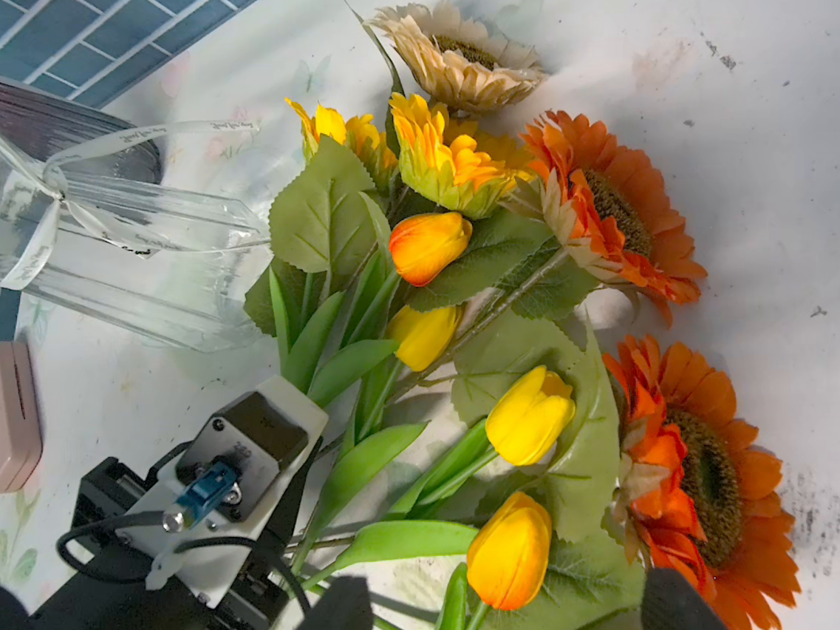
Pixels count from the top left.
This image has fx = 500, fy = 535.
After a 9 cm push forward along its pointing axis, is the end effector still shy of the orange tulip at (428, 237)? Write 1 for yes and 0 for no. 1
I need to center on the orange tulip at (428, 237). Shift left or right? Left.
